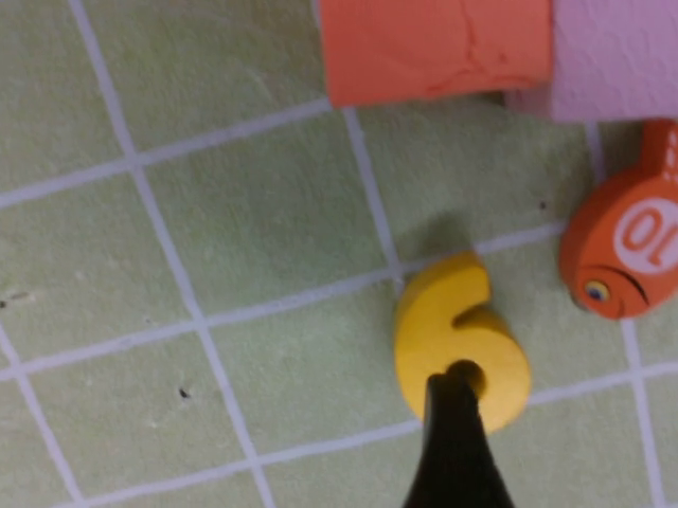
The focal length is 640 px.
Between the green grid tabletop at pixel (245, 222) and the spot at pixel (226, 92), how far is it?
Options: 5 cm | 3 cm
3 cm
Can you tell how far the green grid tabletop at pixel (245, 222) is from the camera?
Options: 14 cm | 7 cm
14 cm
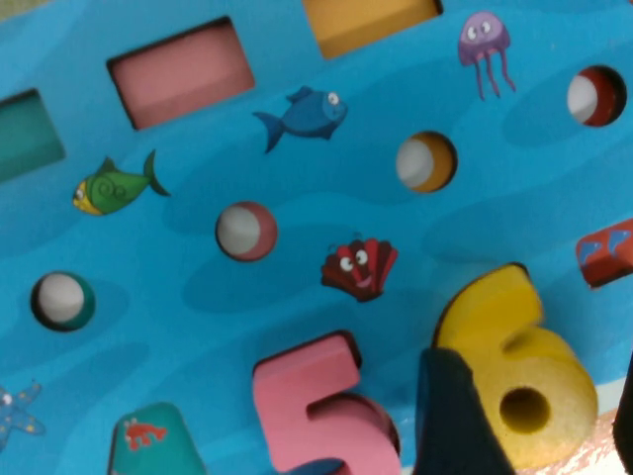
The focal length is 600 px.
Between the spot at pixel (472, 275) and the blue board at pixel (298, 248), how far is it?
Options: 2 cm | 4 cm
4 cm
Can you tell how far the blue board at pixel (298, 248) is from the camera?
Options: 6 cm | 24 cm | 12 cm | 3 cm
12 cm
